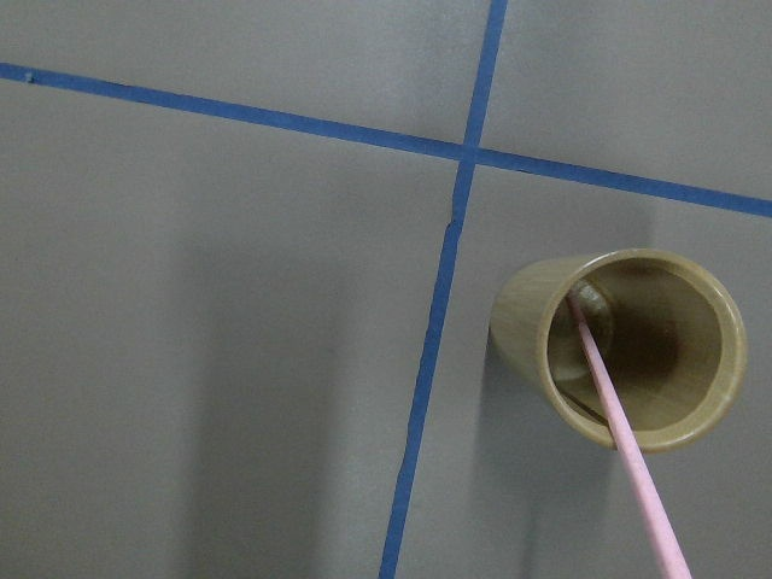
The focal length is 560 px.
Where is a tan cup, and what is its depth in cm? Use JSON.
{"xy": [525, 327], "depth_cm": 24.9}
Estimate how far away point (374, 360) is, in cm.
35.4
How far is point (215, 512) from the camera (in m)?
0.358
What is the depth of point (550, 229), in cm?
35.0
